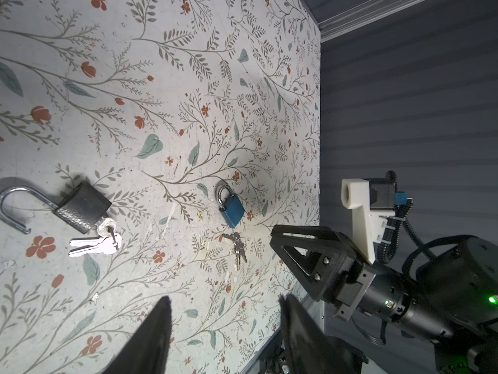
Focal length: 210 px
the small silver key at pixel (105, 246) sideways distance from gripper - left by 0.11 m
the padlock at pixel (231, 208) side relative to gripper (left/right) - right
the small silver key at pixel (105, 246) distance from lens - 0.19 m
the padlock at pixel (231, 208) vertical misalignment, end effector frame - down by 0.08 m
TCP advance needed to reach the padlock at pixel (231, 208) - 0.20 m
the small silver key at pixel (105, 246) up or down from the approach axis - down
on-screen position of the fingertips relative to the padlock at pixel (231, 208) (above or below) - below
